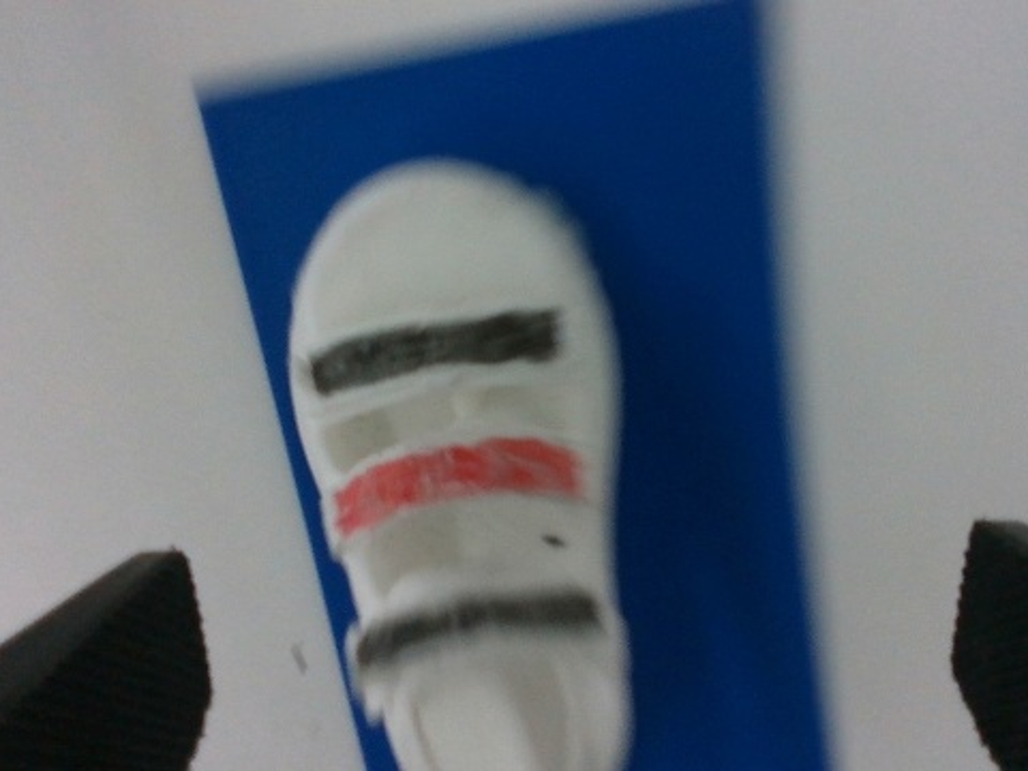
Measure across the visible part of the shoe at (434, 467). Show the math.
Real span: about 6.4 cm
Edge pixels: (314, 471), (615, 463)
Span in the image = sqrt((615 - 314)^2 + (471 - 463)^2) = 301 px
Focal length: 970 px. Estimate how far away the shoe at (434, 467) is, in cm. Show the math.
Depth = focal length * real span / span in the image = 970 * 6.4 / 301 = 20.6 cm
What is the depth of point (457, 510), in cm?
18.8
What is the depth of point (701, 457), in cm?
21.8
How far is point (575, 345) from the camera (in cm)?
19.9
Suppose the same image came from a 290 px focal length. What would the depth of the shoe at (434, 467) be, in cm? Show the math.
Depth = focal length * real span / span in the image = 290 * 6.4 / 301 = 6.2 cm
